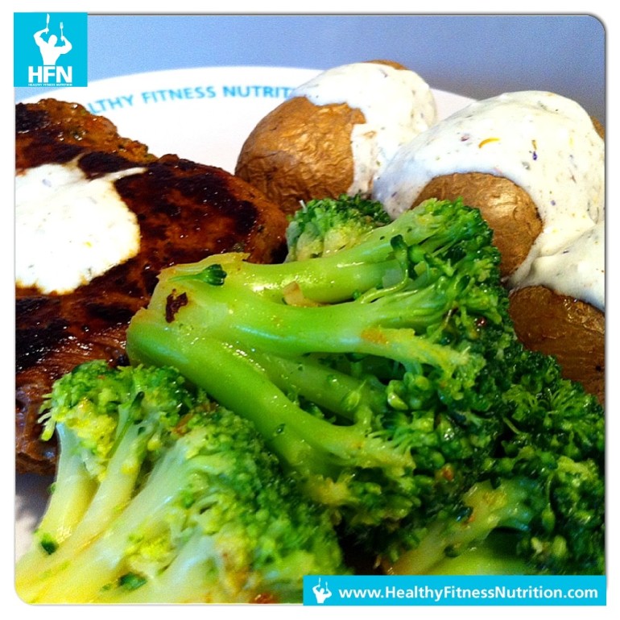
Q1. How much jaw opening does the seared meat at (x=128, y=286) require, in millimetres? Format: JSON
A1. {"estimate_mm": 90}

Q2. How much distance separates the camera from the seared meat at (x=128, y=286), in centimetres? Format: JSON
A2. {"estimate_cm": 24.4}

